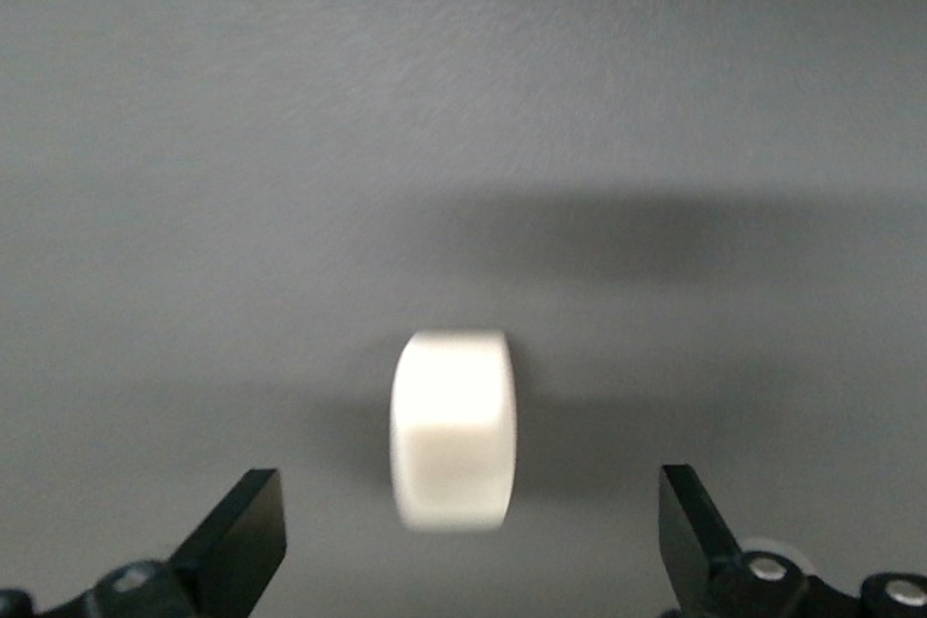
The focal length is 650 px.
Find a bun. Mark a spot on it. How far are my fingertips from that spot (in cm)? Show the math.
Where the fingertips would meet: pixel (473, 509), depth: about 16.4 cm
Bun: pixel (453, 427), depth: about 19.2 cm
Ahead = object depth - fingertip depth = 19.2 - 16.4 = 2.8 cm
Right of the fingertips: about -0.8 cm
Down from the fingertips: about -1.4 cm
Distance = sqrt(ahead^2 + right^2 + down^2) = sqrt(2.8^2 + (-0.8)^2 + (-1.4)^2) = 3.2 cm
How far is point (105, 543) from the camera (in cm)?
23.8
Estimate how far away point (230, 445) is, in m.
0.23
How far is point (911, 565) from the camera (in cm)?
23.4
